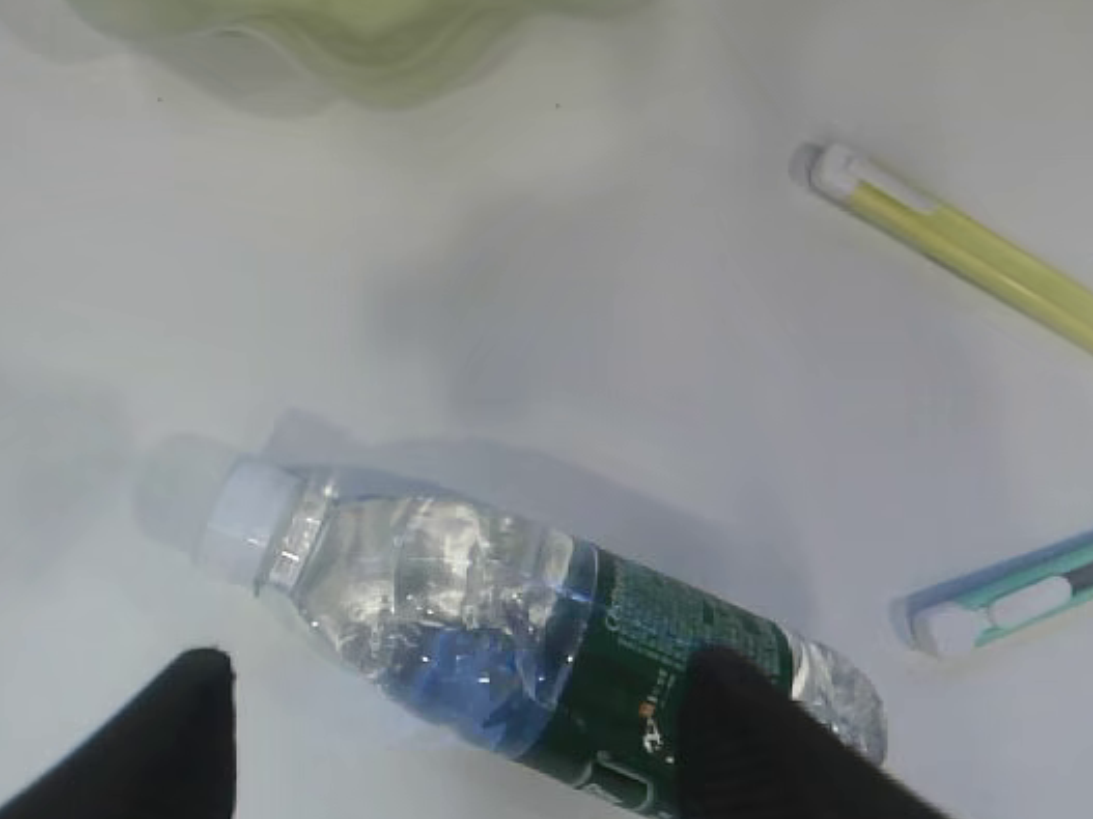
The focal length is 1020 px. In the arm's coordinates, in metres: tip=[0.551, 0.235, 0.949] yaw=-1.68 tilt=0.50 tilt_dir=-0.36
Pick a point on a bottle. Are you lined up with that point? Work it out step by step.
Bottle: at (525, 639)
Going straight down, the gripper lands at: (377, 640)
Error right in the image ~ 0.035 m
Error up in the image ~ 0.001 m
Image right, in the arm's axes = (cos(yaw), sin(yaw)) = (cos(-1.68), sin(-1.68)) = (-0.109, -0.994)
Image up, in the arm's axes = (-sin(yaw), cos(yaw)) = (0.994, -0.109)
Move = error right * image right + error up * image up = 0.035 * (-0.109, -0.994) + 0.001 * (0.994, -0.109) = (-0.003, -0.035) m
New position = tip + move = (0.551, 0.235) + (-0.003, -0.035) = (0.548, 0.200) m
Distance to move = sqrt((-0.003)**2 + (-0.035)**2) = 0.035 m
Lined up (within 0.02 m)? 0.035 >= 0.02, so no
